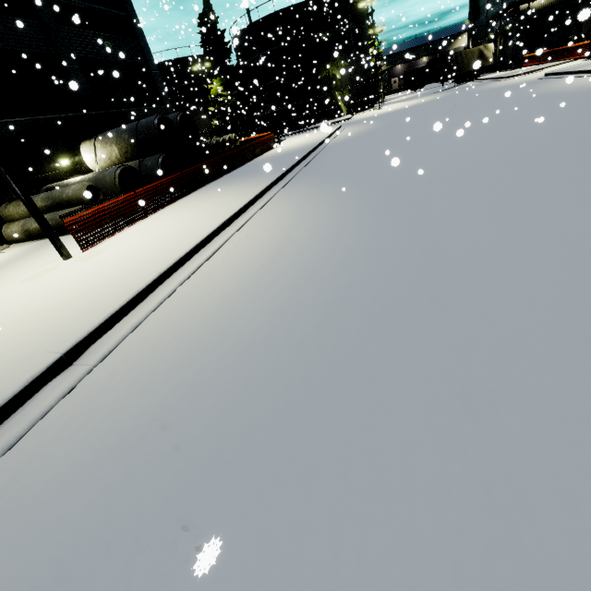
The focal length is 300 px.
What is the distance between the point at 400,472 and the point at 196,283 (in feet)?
15.0

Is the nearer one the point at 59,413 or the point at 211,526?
the point at 211,526

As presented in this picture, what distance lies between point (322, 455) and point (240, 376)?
1272 mm

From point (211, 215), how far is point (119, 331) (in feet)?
17.0

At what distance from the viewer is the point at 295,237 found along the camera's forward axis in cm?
627

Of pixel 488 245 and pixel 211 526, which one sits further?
pixel 488 245

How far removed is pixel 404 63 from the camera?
74812 millimetres

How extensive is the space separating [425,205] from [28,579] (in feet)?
23.3

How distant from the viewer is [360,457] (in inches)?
85.0

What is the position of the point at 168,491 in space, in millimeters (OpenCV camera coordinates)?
(-979, 1512, 2277)

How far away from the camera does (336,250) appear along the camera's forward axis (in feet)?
17.0

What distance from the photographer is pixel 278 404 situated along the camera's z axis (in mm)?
2727

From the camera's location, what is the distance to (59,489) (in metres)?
2.52

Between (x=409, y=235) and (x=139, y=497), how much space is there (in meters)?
4.90

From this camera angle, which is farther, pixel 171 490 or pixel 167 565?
pixel 171 490

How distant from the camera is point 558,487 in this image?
1749 millimetres

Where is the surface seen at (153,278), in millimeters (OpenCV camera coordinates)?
(-2616, -315, 5453)

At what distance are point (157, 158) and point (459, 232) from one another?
52.4 feet

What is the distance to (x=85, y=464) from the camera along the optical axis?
2.69m

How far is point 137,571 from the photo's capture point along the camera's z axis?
189 centimetres

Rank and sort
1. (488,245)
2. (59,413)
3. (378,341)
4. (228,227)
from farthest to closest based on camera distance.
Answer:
(228,227) → (488,245) → (59,413) → (378,341)

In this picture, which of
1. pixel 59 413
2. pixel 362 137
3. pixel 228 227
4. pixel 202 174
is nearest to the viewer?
pixel 59 413

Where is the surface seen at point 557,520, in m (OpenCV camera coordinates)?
(1.44, 1.24, 1.62)
